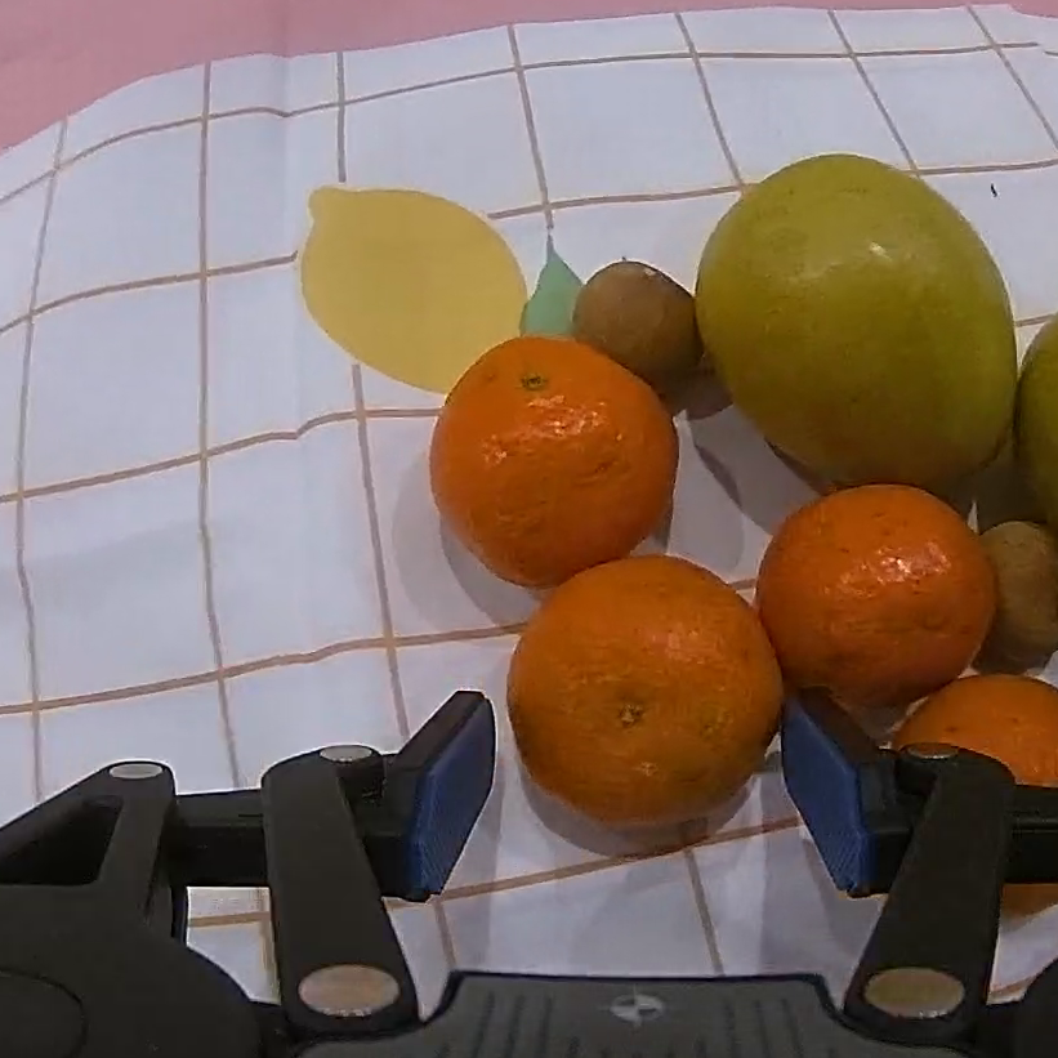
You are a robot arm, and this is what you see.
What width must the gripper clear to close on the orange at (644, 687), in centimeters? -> 4.5 cm
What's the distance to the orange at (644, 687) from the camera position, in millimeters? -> 146 mm
